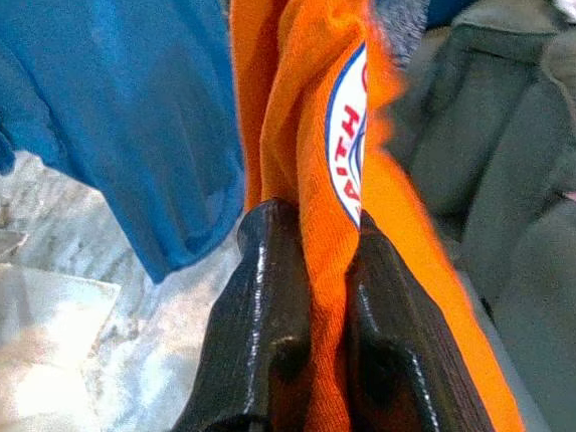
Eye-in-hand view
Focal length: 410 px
Input: Next, the distance between the point at x=27, y=256 and the point at x=401, y=288. (in metres)
Output: 1.141 m
Input: If you stretched a string from the point at x=63, y=124 straight to the point at x=89, y=136, how long would it be, in metres?
Output: 0.038 m
Input: Which is nearer in depth, the point at x=441, y=329 or the point at x=168, y=315?
Output: the point at x=441, y=329
Input: What's the range from the camera to the point at x=63, y=124, in metres?
Output: 0.497 m
Input: The point at x=89, y=136 vs the point at x=27, y=256, which is nearer the lens?
Output: the point at x=89, y=136
Input: Depth check: is the point at x=137, y=349 in front of the point at x=401, y=288 from the camera's point of view?
Output: nope
